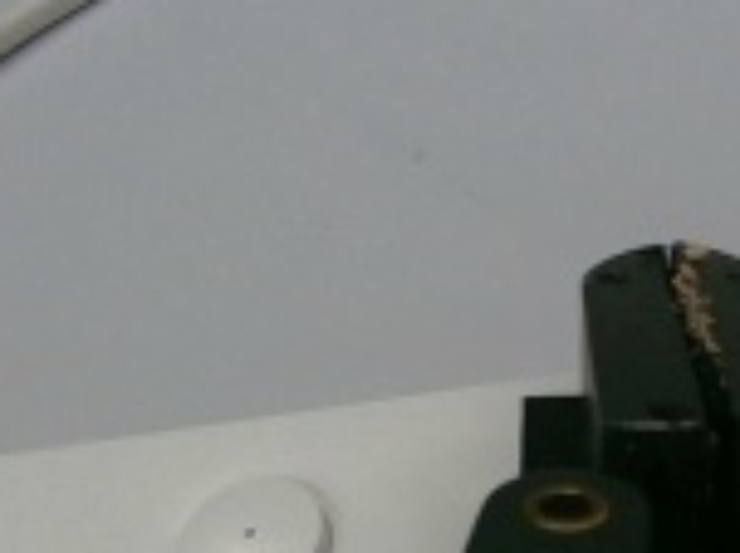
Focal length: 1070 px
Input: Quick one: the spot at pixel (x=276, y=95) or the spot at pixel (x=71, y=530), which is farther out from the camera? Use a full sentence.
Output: Ranking the spot at pixel (x=71, y=530) and the spot at pixel (x=276, y=95) by depth, the farther comes out as the spot at pixel (x=276, y=95).
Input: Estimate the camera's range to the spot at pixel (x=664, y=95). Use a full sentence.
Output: The distance between the camera and the spot at pixel (x=664, y=95) comes out to 19.8 cm.
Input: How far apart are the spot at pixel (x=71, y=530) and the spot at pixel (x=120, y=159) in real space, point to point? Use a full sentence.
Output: The spot at pixel (x=120, y=159) lies at a distance from the spot at pixel (x=71, y=530) of about 11.8 cm.
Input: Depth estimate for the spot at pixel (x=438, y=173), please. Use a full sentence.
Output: In camera coordinates, the spot at pixel (x=438, y=173) has a depth of 19.4 cm.
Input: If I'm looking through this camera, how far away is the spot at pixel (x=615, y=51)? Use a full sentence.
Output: In camera coordinates, the spot at pixel (x=615, y=51) has a depth of 21.1 cm.
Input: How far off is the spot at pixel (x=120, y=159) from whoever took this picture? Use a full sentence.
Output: The spot at pixel (x=120, y=159) has a depth from the camera of 21.8 cm.
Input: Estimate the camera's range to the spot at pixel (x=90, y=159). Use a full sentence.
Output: The spot at pixel (x=90, y=159) appears at a camera distance of 22.0 cm.
